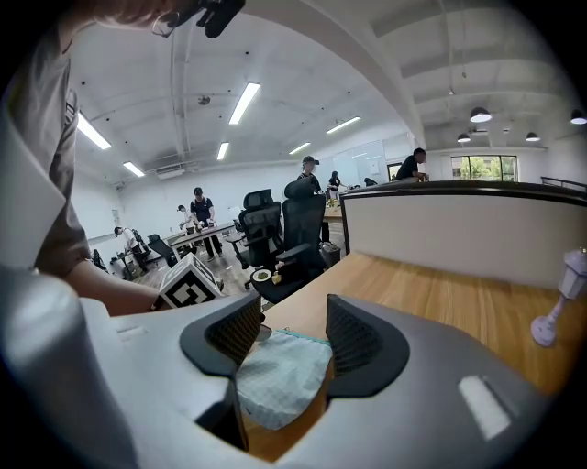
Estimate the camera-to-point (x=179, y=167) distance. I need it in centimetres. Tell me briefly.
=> Its depth is about 386.1 cm.
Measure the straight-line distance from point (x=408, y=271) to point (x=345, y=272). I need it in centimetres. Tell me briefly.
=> I'd say 21.1 cm.
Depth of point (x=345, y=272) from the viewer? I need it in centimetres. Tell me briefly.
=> The camera is 45.7 cm from point (x=345, y=272).
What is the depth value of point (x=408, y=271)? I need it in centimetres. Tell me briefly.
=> Roughly 35.8 cm from the viewpoint.
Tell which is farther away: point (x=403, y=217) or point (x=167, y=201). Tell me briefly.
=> Probably point (x=167, y=201).
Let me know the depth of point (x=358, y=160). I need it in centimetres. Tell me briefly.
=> Approximately 450.8 cm.
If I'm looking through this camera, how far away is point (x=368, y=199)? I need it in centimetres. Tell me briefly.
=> That's 46.0 cm.
